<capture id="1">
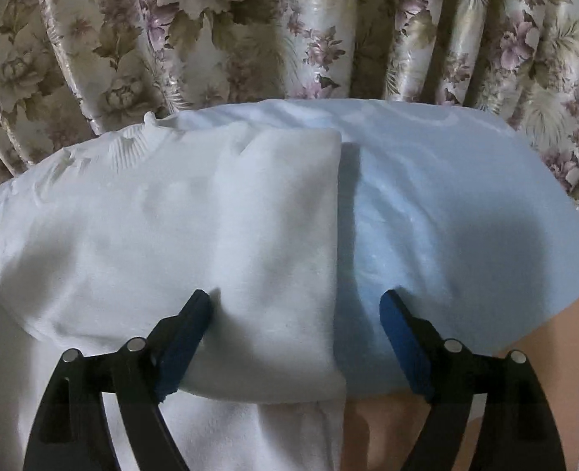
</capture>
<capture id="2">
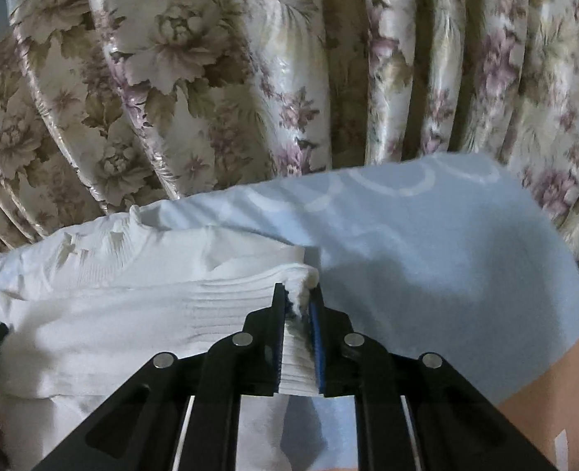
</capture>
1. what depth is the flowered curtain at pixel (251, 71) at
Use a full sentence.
Seen from the camera, the flowered curtain at pixel (251, 71) lies at a depth of 31.9 cm.
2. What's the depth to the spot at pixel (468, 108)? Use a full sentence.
Seen from the camera, the spot at pixel (468, 108) lies at a depth of 31.6 cm.
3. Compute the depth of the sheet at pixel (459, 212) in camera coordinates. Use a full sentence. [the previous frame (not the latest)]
The photo places the sheet at pixel (459, 212) at a depth of 14.2 cm.
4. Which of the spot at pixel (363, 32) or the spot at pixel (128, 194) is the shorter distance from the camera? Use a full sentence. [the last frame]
Out of the spot at pixel (363, 32) and the spot at pixel (128, 194), closest to the camera is the spot at pixel (363, 32).
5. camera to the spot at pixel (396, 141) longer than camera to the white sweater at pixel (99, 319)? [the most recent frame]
Yep
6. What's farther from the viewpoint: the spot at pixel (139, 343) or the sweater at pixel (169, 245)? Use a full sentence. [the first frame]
As for the spot at pixel (139, 343) and the sweater at pixel (169, 245), the farther away is the sweater at pixel (169, 245).
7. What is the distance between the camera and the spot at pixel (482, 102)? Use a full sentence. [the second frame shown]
The spot at pixel (482, 102) has a depth from the camera of 28.1 cm.
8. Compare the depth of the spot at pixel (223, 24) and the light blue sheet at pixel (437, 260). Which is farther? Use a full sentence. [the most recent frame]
Between the spot at pixel (223, 24) and the light blue sheet at pixel (437, 260), the object deeper in the scene is the spot at pixel (223, 24).
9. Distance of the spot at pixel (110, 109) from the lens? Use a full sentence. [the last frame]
The range from the camera to the spot at pixel (110, 109) is 35.1 cm.
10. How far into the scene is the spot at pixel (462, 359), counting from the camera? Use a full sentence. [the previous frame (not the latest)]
From where the picture was taken, the spot at pixel (462, 359) is about 6.0 cm away.
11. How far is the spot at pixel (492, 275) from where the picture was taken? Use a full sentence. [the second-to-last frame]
From the lens, the spot at pixel (492, 275) is about 11.8 cm away.
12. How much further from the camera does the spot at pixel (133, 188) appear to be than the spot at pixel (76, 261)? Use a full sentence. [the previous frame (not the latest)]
How much farther the spot at pixel (133, 188) is than the spot at pixel (76, 261) from the camera: 3.1 cm.
